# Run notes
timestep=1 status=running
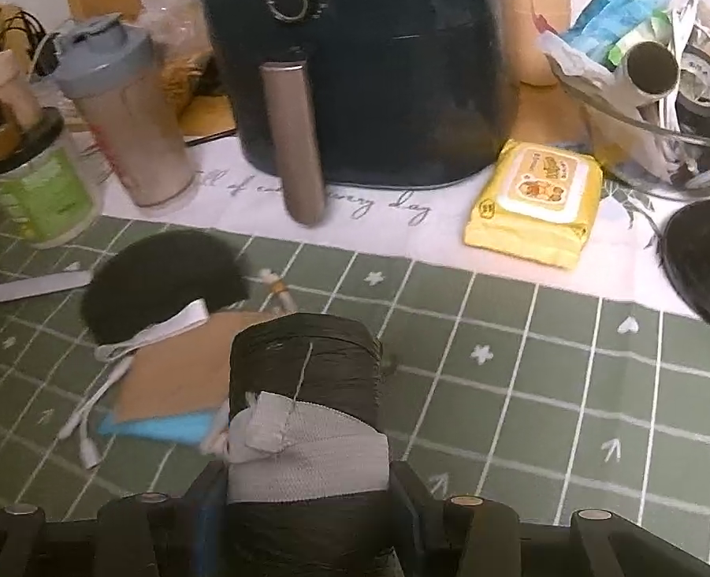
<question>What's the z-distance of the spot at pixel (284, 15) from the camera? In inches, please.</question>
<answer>15.5</answer>
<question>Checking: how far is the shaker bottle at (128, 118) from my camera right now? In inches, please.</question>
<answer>18.6</answer>
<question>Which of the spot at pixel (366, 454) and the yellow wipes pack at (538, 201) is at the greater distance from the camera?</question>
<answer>yellow wipes pack at (538, 201)</answer>
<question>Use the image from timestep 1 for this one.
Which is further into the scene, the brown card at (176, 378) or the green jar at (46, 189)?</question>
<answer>green jar</answer>
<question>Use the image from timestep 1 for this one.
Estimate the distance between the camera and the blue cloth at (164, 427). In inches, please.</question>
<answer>14.2</answer>
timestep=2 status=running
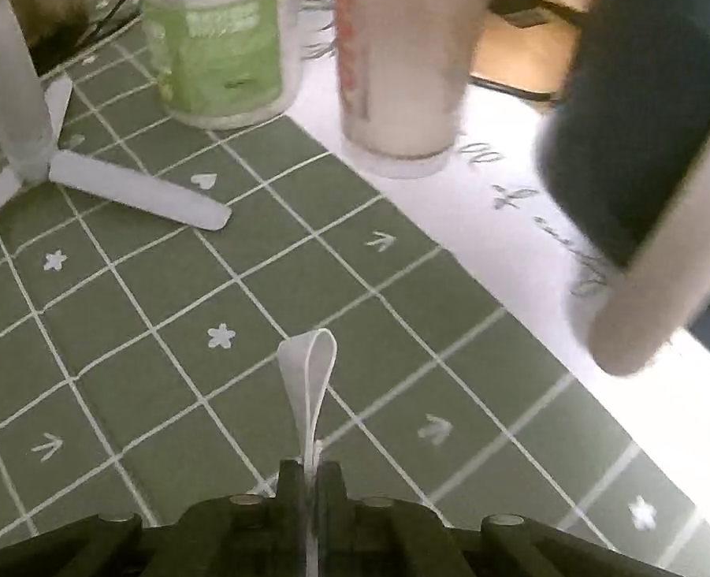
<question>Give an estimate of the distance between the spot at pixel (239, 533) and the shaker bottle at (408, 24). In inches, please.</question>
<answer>9.4</answer>
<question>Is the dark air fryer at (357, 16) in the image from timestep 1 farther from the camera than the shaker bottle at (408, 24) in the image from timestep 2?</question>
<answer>yes</answer>
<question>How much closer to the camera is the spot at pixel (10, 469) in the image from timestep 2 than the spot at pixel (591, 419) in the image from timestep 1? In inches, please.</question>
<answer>4.3</answer>
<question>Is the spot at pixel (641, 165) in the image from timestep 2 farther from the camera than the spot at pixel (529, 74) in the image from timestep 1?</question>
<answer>no</answer>
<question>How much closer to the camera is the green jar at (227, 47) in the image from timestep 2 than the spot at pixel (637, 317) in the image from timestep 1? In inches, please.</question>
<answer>2.8</answer>
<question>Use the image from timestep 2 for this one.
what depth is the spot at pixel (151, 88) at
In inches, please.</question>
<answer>15.3</answer>
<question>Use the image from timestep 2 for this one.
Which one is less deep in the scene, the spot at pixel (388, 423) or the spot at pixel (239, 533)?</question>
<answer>spot at pixel (239, 533)</answer>
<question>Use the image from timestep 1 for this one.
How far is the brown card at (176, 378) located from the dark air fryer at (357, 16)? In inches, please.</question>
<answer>11.1</answer>
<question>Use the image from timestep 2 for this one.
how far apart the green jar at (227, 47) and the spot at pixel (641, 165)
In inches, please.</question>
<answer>9.0</answer>
